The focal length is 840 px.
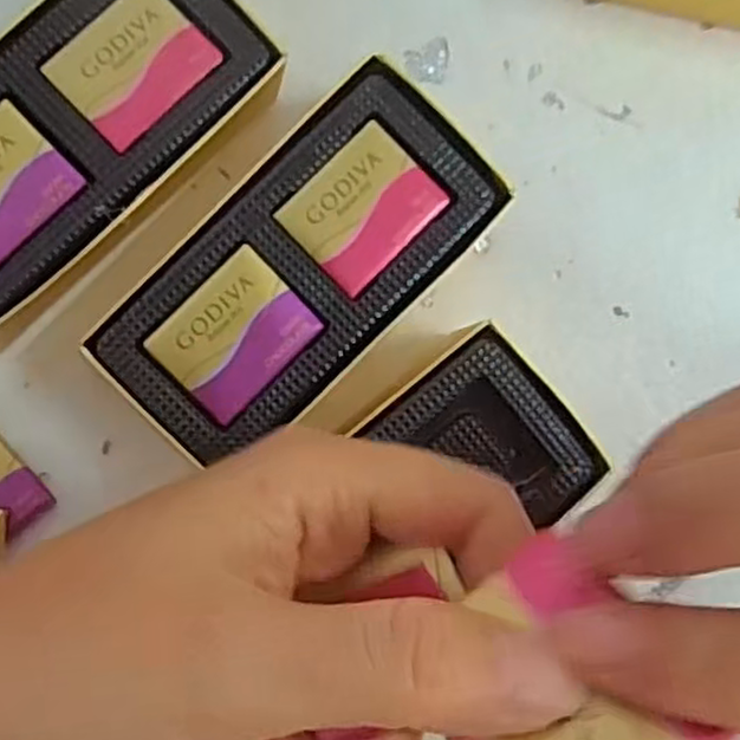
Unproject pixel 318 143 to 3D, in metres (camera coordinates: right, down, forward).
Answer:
(-0.016, -0.061, 0.231)

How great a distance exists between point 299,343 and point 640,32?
15.6 cm

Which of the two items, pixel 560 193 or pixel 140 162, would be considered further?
pixel 560 193

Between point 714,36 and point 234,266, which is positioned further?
point 714,36

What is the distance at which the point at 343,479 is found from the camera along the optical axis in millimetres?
147

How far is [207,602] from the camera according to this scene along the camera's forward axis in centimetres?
12.7

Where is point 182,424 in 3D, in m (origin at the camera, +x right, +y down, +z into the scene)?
(-0.051, 0.015, 0.217)

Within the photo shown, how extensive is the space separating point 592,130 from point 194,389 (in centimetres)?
15.5

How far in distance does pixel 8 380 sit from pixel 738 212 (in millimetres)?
236

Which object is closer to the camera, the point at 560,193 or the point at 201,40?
the point at 201,40

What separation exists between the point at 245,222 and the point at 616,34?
0.470 ft

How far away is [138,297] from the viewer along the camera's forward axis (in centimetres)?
21.7

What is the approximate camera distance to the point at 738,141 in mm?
295

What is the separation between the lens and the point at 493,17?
280mm

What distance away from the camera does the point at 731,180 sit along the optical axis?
294 mm

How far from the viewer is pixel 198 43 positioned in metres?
0.227

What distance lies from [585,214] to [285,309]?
0.110m

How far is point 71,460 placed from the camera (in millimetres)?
238

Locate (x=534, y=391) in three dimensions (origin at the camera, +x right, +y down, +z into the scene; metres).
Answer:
(0.042, 0.007, 0.239)

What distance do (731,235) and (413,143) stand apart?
0.117 metres

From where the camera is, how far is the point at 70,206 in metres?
0.215
